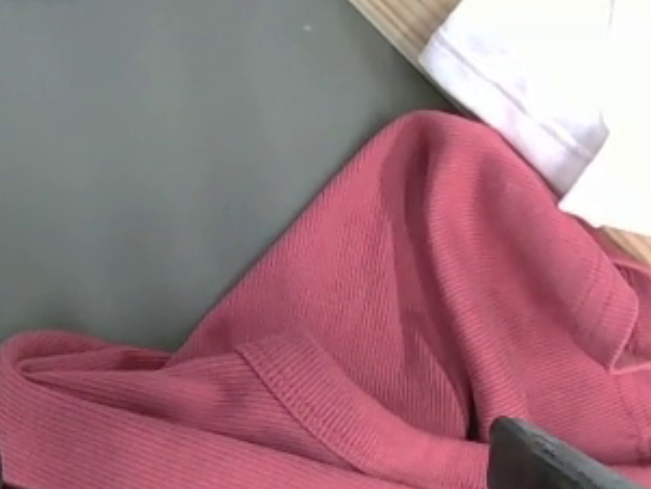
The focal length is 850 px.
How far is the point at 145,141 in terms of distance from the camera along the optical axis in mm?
275

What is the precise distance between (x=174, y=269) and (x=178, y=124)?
48 mm

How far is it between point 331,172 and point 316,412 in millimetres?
98

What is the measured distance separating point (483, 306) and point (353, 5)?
4.46 inches

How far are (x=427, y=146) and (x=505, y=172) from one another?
27mm

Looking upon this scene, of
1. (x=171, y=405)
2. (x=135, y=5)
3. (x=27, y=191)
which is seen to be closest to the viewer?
(x=171, y=405)

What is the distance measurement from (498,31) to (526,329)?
3.85 inches

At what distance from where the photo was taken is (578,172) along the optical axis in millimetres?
276

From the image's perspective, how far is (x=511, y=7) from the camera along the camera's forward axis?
0.265 m

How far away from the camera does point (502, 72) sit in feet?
0.903

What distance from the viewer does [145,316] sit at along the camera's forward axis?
0.268 meters

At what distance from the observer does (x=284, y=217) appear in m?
0.289

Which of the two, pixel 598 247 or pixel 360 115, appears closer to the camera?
pixel 598 247

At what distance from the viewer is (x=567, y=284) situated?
0.916 ft

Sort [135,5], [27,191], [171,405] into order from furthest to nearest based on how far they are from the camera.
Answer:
1. [135,5]
2. [27,191]
3. [171,405]

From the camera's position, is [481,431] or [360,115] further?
[360,115]

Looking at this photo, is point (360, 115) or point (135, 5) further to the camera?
point (360, 115)

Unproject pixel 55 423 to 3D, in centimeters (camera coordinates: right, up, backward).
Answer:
(-6.7, -4.4, -20.2)

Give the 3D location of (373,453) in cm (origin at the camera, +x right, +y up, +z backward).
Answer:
(1.3, -5.9, -23.6)

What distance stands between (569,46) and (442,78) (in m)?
0.040

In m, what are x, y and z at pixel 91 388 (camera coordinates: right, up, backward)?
(-0.061, -0.037, -0.213)

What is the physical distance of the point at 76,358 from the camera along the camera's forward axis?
0.764 ft

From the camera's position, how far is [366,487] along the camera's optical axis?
0.233 metres
